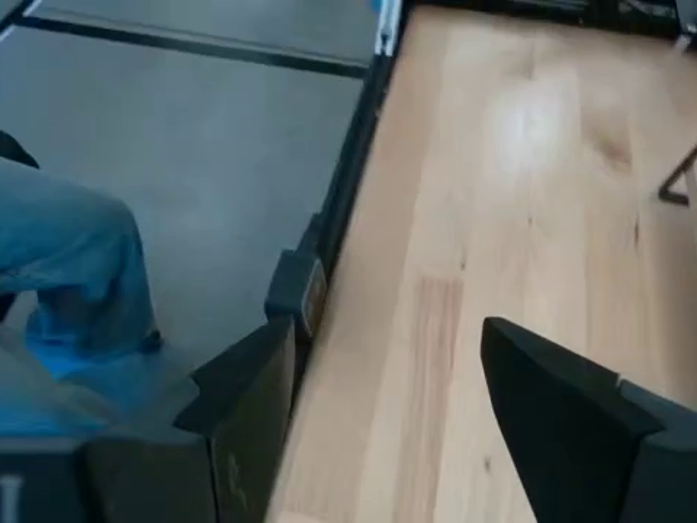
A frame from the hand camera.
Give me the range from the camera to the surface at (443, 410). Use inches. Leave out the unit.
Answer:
12.4
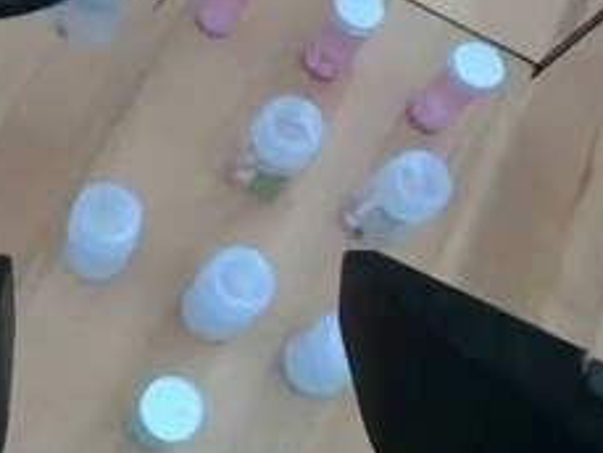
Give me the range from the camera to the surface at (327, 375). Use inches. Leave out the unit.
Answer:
16.1
